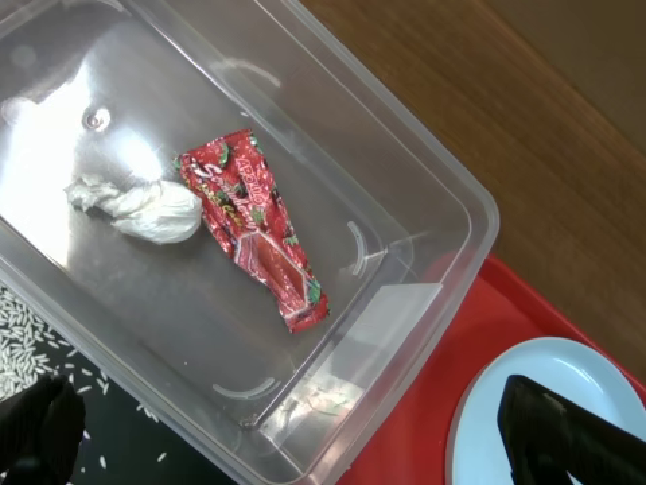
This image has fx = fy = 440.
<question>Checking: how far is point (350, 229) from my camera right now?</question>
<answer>about 31.7 centimetres</answer>
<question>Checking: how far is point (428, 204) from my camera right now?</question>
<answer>about 26.5 centimetres</answer>
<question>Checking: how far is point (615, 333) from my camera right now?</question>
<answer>about 39.0 centimetres</answer>
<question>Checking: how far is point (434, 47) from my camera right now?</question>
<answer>about 38.8 centimetres</answer>
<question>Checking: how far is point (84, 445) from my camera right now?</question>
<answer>about 23.5 centimetres</answer>
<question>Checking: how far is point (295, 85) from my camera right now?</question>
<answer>about 27.0 centimetres</answer>
